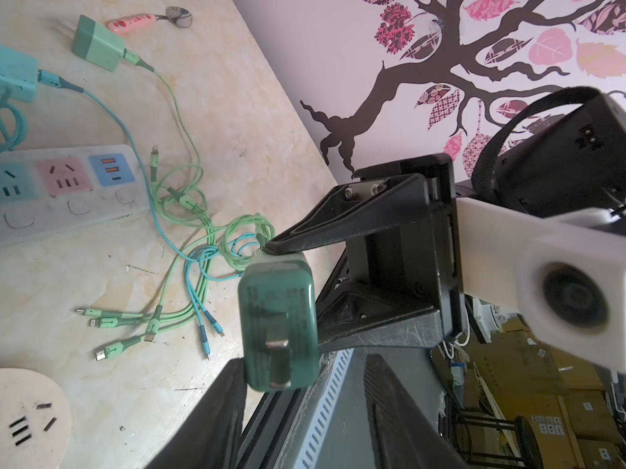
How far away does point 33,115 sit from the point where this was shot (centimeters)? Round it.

26

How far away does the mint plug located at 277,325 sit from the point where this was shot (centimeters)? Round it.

9

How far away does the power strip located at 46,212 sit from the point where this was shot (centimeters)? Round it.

23

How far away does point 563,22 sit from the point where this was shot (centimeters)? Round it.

50

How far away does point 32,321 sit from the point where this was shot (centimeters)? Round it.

22

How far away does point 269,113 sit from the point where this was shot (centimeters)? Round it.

59

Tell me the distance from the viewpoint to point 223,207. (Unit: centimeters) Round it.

41

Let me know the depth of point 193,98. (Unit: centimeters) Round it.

43

